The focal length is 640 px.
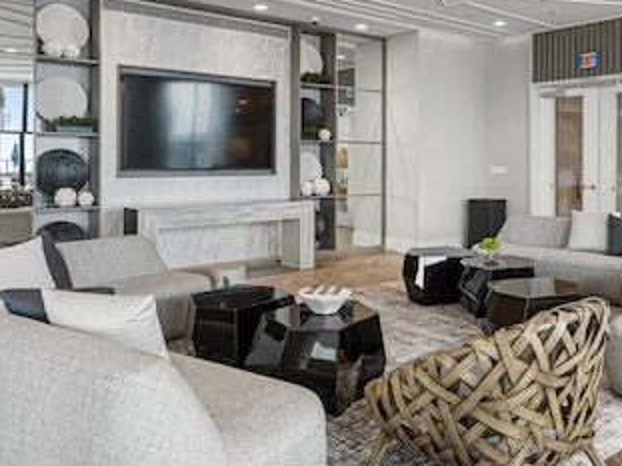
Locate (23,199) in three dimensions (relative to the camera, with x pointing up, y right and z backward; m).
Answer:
(0.33, -2.53, -5.98)

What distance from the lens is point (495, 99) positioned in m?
8.66

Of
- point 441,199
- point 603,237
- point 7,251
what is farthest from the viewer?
point 441,199

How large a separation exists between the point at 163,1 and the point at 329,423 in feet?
16.6

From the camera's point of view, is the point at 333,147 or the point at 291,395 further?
the point at 333,147

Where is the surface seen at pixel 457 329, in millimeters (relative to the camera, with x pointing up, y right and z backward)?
(-687, 1075, -4642)

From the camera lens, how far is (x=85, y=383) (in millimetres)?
1860

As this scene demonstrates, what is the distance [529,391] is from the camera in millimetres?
2042

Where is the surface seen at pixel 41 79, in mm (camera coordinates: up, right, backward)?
(1461, -2496, -6116)

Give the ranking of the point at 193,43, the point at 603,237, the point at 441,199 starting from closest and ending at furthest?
the point at 603,237, the point at 193,43, the point at 441,199

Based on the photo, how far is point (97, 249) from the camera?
4566mm

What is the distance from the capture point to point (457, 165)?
8642 mm

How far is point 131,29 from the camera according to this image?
6.47 meters

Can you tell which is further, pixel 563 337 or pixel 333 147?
pixel 333 147

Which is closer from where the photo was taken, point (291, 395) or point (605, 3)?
point (291, 395)

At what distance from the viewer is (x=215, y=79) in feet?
23.2

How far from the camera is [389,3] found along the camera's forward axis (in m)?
6.45

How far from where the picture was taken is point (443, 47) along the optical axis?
27.1 ft

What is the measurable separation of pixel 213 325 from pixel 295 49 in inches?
186

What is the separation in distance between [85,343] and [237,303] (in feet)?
6.24

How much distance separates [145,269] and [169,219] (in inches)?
66.7

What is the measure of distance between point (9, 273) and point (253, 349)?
4.08 feet

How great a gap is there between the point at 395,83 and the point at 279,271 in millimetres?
3084
